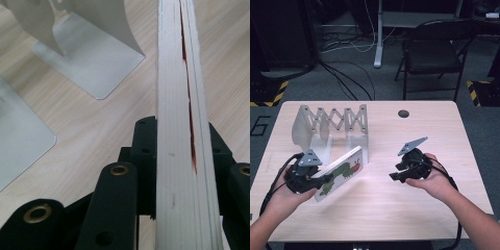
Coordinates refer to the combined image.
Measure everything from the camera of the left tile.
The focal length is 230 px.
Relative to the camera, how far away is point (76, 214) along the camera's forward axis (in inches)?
2.74

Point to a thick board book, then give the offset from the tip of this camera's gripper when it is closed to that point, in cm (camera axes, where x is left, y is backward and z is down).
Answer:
(182, 104), offset (0.2, 2.7, -1.5)

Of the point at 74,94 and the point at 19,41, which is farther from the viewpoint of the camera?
the point at 19,41

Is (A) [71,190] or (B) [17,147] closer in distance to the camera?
(A) [71,190]

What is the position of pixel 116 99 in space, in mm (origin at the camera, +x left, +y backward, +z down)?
(10, -273, -30)

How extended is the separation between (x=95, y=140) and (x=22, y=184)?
8.6 centimetres

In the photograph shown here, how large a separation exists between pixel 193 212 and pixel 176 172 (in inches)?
0.51

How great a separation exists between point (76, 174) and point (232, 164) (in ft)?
0.63

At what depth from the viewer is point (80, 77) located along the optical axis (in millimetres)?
293

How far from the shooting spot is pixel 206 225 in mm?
60

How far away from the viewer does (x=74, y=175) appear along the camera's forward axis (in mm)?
243

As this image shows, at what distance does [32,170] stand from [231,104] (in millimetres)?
232

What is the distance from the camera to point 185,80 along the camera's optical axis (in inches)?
3.53

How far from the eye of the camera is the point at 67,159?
25.1 cm

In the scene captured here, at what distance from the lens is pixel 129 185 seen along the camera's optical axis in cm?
6.6

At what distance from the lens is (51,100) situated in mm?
285

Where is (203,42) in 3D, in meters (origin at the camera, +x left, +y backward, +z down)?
(-0.105, -0.292, -0.111)

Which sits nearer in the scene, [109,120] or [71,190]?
[71,190]
